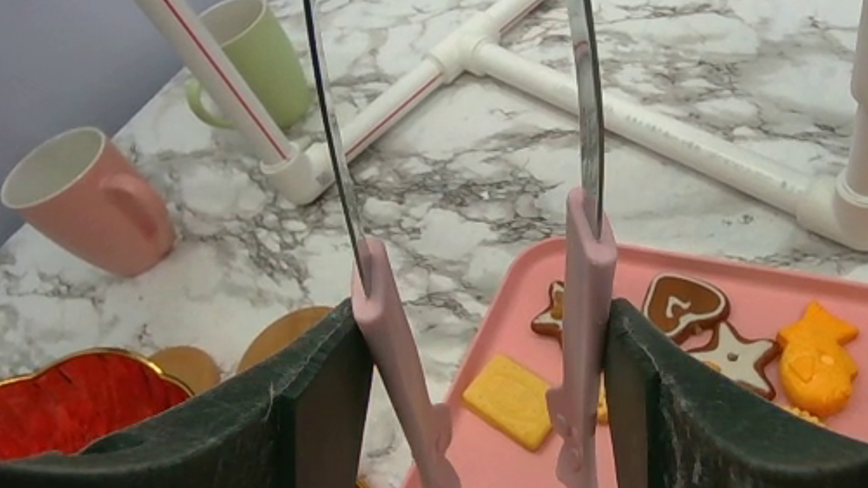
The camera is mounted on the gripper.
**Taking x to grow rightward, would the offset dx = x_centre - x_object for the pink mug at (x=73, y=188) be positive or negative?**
positive

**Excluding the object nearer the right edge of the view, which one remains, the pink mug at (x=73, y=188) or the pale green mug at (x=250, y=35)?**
the pink mug

